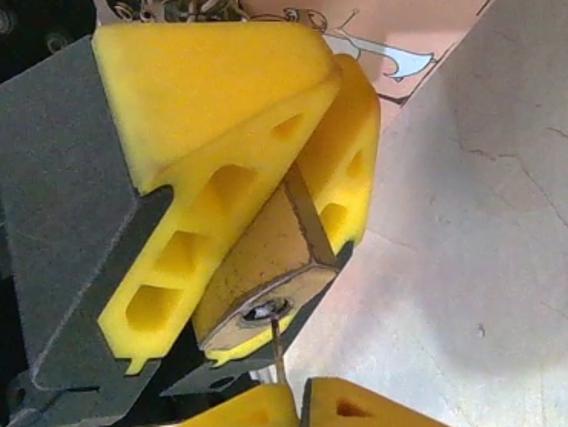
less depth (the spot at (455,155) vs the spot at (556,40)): The spot at (556,40).
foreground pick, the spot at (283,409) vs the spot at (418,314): The spot at (283,409).
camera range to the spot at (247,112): 9.2 cm.
